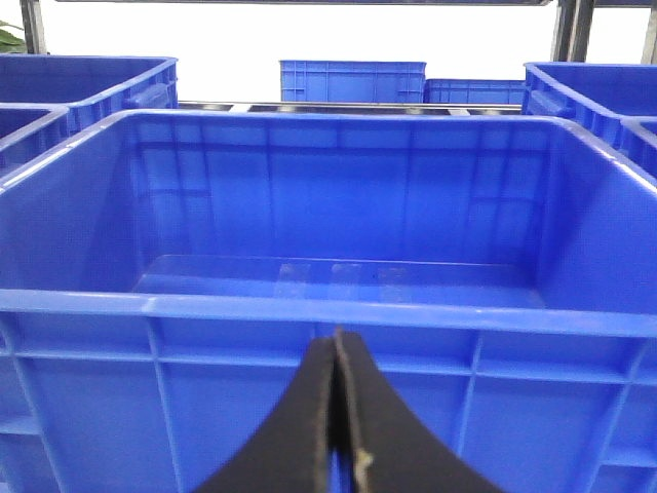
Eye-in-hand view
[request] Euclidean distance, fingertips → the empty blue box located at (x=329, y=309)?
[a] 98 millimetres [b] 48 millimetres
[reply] [a]
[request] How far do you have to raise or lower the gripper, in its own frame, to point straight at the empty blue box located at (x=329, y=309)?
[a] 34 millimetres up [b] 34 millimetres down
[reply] [b]
